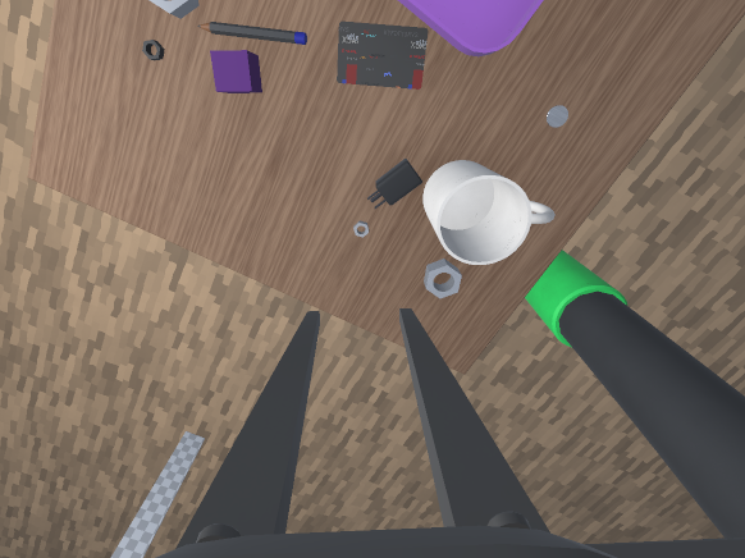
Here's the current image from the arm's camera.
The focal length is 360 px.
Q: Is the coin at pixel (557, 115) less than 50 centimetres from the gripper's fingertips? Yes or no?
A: yes
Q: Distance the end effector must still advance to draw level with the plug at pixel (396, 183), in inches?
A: 9.9 inches
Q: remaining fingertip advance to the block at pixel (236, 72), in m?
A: 0.253 metres
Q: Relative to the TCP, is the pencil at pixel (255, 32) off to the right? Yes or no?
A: no
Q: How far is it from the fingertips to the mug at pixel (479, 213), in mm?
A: 308 millimetres
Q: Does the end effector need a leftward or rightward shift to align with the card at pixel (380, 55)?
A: right
